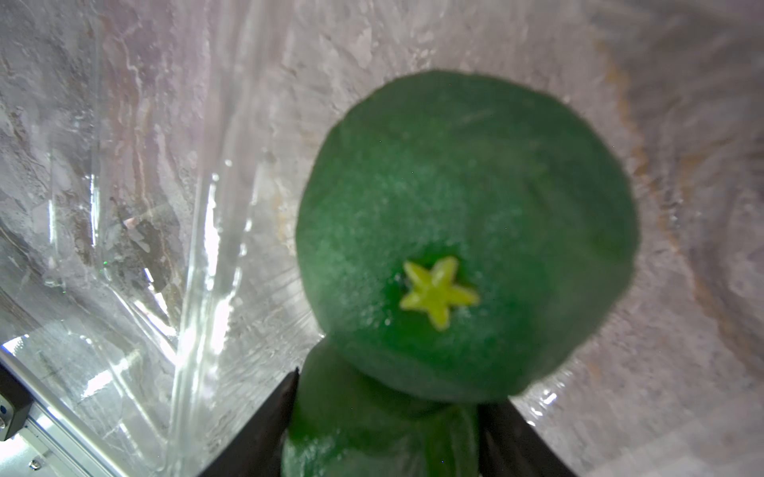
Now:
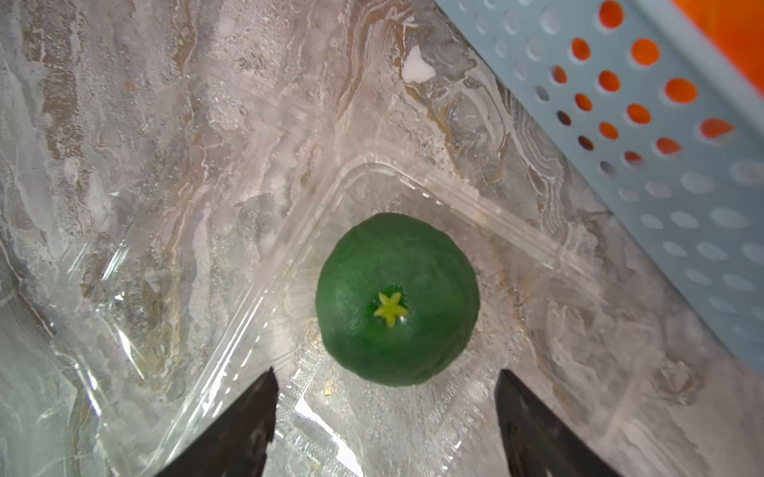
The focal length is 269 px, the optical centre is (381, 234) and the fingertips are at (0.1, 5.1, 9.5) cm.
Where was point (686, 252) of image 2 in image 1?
out of view
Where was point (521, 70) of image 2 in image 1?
out of view
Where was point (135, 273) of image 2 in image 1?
[119, 233]
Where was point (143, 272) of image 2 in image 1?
[125, 230]
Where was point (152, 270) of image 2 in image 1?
[133, 227]
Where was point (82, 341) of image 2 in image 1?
[105, 309]
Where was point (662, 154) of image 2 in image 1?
out of view
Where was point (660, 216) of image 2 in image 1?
out of view
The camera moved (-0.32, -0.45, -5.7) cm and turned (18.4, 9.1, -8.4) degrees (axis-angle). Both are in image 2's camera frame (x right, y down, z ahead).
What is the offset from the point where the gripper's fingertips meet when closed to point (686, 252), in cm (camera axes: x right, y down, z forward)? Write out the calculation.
Match in image 1: out of view, so can't triangulate
Estimated depth ~ 11.6 cm
Right of the camera = (x - centre x) * depth / focal length = (686 - 381) * 11.6 / 269 = 13.2 cm
Down from the camera = (y - centre y) * depth / focal length = (252 - 234) * 11.6 / 269 = 0.8 cm
From the fingertips = (right, down, depth) - fingertips = (13.2, 0.8, 11.6) - (0.1, 5.1, 9.5) = (13.1, -4.3, 2.1) cm
Would closing now pinch that exact spot? no
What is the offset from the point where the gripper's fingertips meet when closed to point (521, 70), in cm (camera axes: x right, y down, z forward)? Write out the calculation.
Match in image 1: out of view, so can't triangulate
Estimated depth ~ 13.1 cm
Right of the camera ~ 6.9 cm
Down from the camera ~ -7.5 cm
From the fingertips = (right, down, depth) - fingertips = (6.9, -7.5, 13.1) - (0.1, 5.1, 9.5) = (6.8, -12.6, 3.6) cm
Would closing now pinch that exact spot? no
